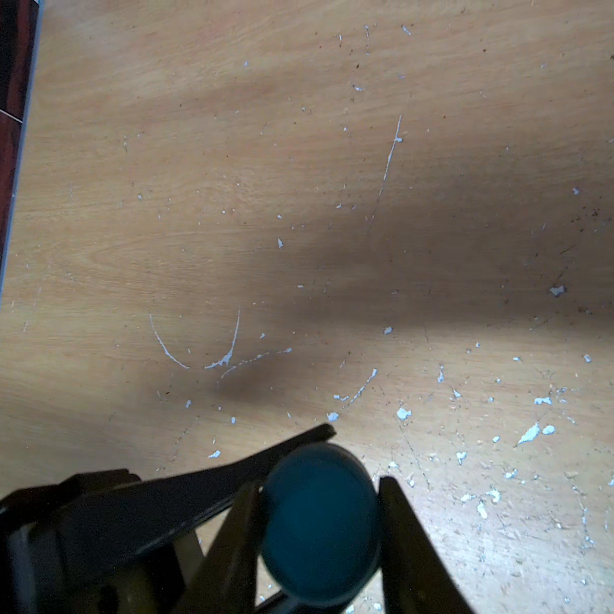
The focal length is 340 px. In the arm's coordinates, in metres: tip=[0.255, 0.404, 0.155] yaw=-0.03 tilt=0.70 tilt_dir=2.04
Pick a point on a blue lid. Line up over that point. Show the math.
Blue lid: at (319, 526)
Going straight down, the gripper lands at: (309, 500)
Offset right in the picture ≈ 0.007 m
Offset up in the picture ≈ -0.002 m
Picture right, in the arm's axes = (cos(yaw), sin(yaw)) = (cos(-0.03), sin(-0.03)) = (1.000, -0.030)
Picture up, in the arm's axes = (-sin(yaw), cos(yaw)) = (0.030, 1.000)
Move = offset right × picture right + offset up × picture up = 0.007 × (1.000, -0.030) + (-0.002) × (0.030, 1.000) = (0.007, -0.002) m
New position = tip + move = (0.255, 0.404) + (0.007, -0.002) = (0.262, 0.402) m
Distance to move = √(0.007² + (-0.002)²) = 0.007 m
Lined up before moving (within 0.02 m)? 0.007 < 0.02, so yes
